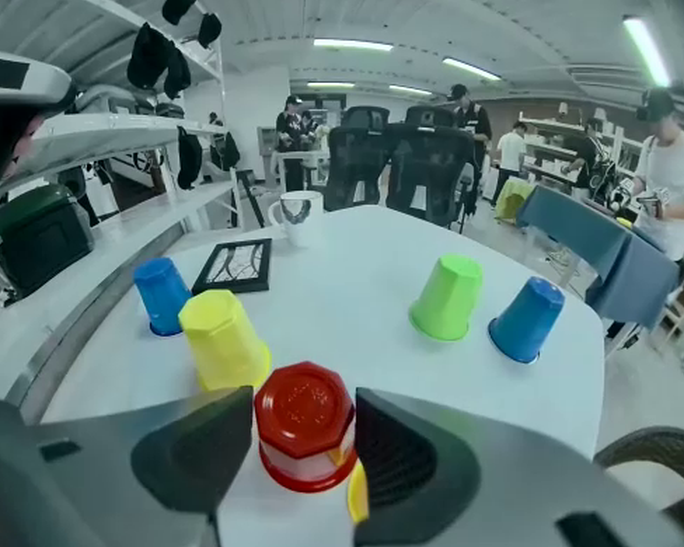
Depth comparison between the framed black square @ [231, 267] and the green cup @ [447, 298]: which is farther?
framed black square

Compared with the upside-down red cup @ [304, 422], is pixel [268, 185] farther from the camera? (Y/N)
Y.

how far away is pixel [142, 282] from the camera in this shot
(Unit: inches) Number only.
6.3

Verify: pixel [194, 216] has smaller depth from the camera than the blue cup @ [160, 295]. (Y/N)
N.

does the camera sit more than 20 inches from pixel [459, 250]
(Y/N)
N.

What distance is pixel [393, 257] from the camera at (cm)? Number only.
37.4

